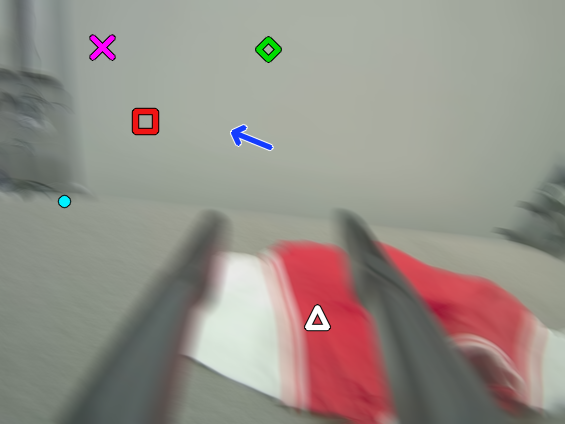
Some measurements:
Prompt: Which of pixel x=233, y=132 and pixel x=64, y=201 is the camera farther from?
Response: pixel x=233, y=132

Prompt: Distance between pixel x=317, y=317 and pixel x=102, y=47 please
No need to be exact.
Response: 599 mm

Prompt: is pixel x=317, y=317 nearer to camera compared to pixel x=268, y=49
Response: yes

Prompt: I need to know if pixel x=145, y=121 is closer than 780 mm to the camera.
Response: yes

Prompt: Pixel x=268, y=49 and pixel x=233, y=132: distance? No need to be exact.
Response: 178 mm

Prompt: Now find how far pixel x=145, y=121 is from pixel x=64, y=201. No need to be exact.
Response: 258 mm

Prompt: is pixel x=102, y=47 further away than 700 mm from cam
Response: no

